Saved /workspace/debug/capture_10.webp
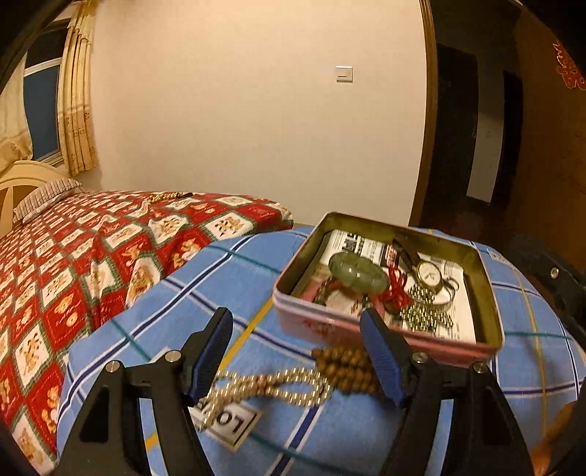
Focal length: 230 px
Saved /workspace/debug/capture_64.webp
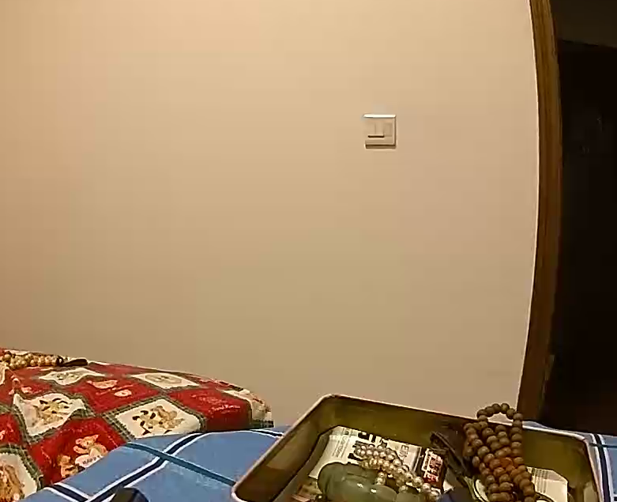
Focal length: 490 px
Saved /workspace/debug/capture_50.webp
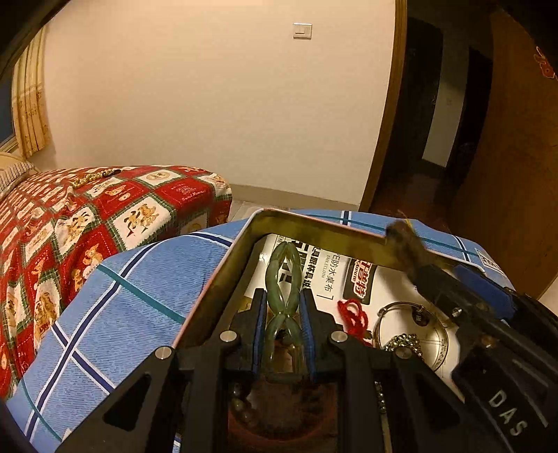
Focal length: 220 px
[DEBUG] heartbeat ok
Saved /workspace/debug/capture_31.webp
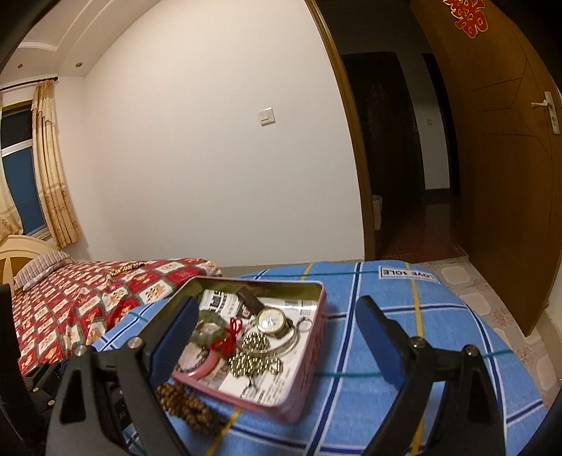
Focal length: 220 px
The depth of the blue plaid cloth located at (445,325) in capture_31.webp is 15.9 centimeters.
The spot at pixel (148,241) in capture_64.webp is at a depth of 157.4 centimeters.
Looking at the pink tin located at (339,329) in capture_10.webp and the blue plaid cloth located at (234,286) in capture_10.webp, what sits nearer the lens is the pink tin.
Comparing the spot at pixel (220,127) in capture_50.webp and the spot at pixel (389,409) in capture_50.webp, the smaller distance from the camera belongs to the spot at pixel (389,409) in capture_50.webp.
